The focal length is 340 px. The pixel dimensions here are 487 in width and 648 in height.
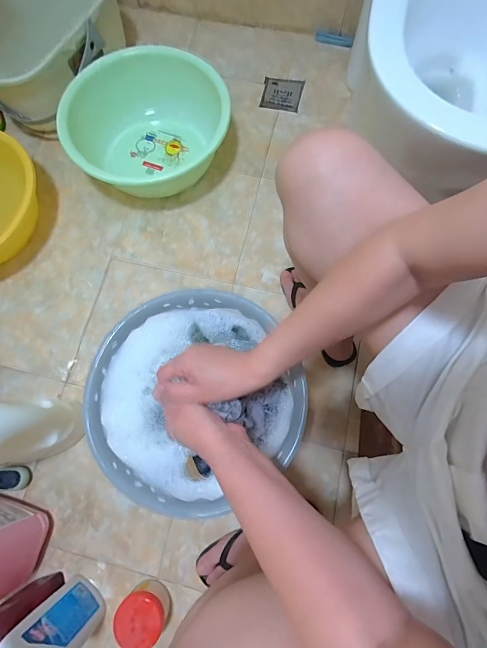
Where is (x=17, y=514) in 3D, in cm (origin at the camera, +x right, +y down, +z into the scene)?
(-35.6, 30.0, 53.9)

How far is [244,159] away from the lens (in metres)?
0.808

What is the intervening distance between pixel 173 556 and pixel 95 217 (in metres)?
0.673

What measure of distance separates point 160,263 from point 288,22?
72.7 centimetres

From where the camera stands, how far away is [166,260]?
732 millimetres

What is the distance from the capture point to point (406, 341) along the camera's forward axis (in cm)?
37.9

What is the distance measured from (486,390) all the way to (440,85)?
2.162 feet

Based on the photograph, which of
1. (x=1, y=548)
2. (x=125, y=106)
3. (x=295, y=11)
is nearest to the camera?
(x=1, y=548)

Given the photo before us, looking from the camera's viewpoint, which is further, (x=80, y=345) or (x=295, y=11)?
(x=295, y=11)

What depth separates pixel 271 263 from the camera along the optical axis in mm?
745

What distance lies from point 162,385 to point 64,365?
38.6 cm

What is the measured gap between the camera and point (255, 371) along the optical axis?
35.7cm

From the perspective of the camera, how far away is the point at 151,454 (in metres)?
0.455

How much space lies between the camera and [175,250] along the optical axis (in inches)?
28.97

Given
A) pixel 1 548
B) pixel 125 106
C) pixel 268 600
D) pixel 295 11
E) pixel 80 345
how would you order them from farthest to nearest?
pixel 295 11, pixel 125 106, pixel 80 345, pixel 1 548, pixel 268 600

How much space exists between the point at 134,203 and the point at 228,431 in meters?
0.612

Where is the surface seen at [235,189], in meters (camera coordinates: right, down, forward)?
(-0.018, -0.311, 0.790)

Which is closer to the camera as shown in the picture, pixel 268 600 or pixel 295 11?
pixel 268 600

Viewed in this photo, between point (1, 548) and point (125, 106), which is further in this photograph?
point (125, 106)

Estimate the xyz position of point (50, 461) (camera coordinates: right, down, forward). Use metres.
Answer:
(-0.349, 0.249, 0.619)

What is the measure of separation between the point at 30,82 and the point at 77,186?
0.206m

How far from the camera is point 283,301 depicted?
2.360 feet

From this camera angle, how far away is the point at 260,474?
317 mm
